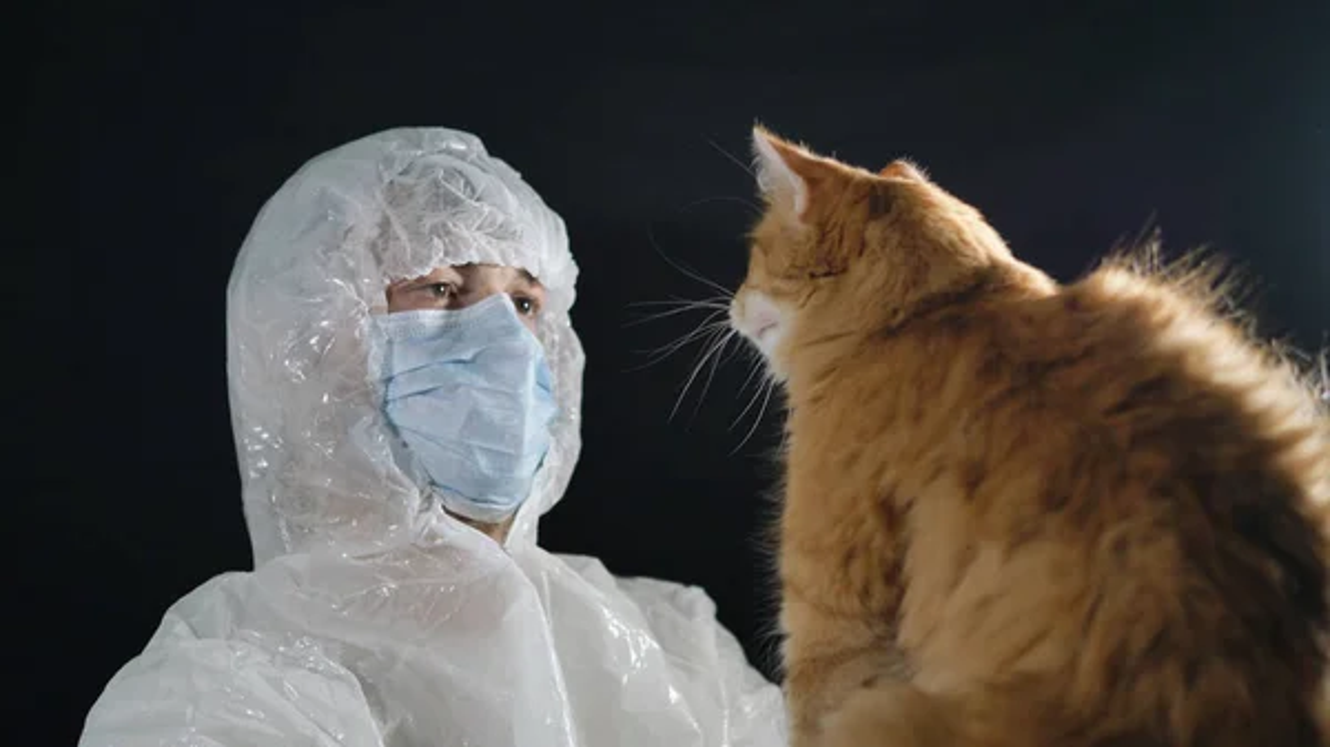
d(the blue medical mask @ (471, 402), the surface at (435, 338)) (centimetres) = 4.6
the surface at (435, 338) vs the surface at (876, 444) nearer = surface at (876, 444)
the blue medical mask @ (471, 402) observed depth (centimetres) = 83.6
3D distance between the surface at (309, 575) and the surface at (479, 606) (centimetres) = 10.1
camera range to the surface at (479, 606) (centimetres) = 79.7
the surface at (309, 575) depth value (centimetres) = 78.5
